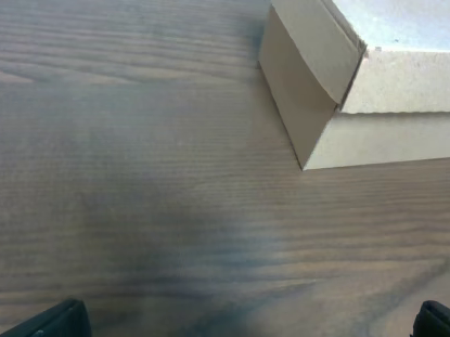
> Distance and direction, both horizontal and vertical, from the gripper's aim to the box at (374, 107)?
Right by 7 cm, up by 3 cm
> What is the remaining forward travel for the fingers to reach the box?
About 14 cm
